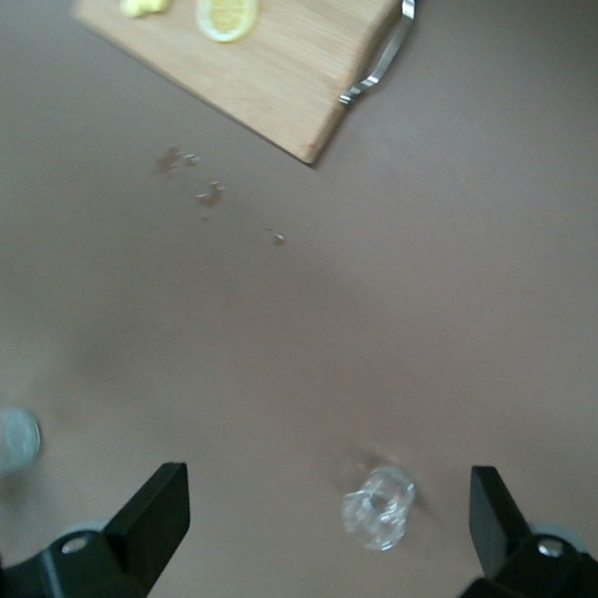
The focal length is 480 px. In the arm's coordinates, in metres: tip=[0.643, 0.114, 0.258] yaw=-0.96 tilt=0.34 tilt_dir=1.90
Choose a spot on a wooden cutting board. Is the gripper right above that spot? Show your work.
Wooden cutting board: at (278, 80)
Going straight down, the gripper lands at: (450, 364)
Gap right in the picture ≈ -0.150 m
Gap up in the picture ≈ 0.255 m
Picture right, in the arm's axes = (cos(yaw), sin(yaw)) = (cos(-0.96), sin(-0.96)) = (0.574, -0.819)
Picture up, in the arm's axes = (-sin(yaw), cos(yaw)) = (0.819, 0.574)
Move = gap right × picture right + gap up × picture up = -0.150 × (0.574, -0.819) + 0.255 × (0.819, 0.574) = (0.123, 0.269) m
Goal = tip + move = (0.643, 0.114) + (0.123, 0.269) = (0.766, 0.383) m
Length of the move = √(0.123² + 0.269²) = 0.296 m
Lined up (within 0.02 m)? 0.296 ≥ 0.02, so no
